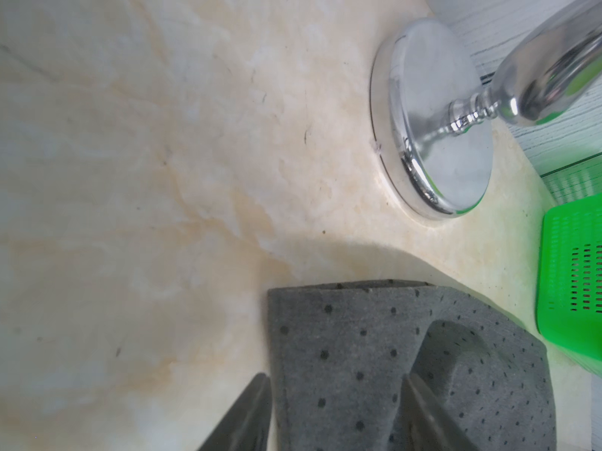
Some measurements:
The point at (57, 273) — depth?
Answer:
Approx. 9.0 cm
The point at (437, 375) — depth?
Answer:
Approx. 16.0 cm
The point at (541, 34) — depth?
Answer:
Approx. 13.6 cm
